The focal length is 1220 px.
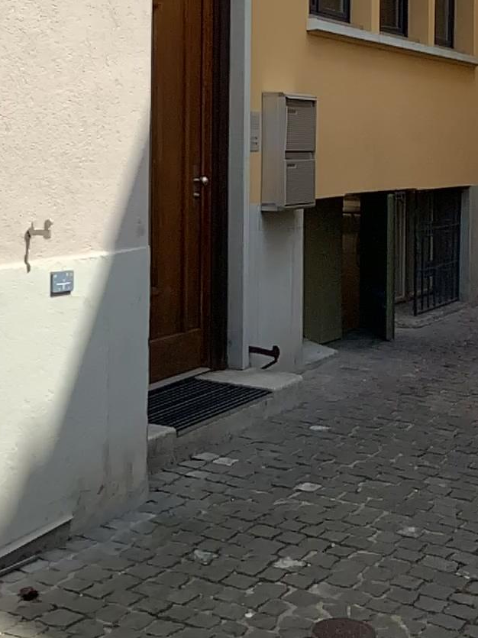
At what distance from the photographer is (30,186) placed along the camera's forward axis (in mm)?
4156

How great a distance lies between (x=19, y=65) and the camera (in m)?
4.03

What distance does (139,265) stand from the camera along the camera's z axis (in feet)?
15.4

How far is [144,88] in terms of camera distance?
4.66 metres

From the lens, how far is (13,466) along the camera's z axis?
4.21 metres

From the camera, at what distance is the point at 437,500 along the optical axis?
500cm
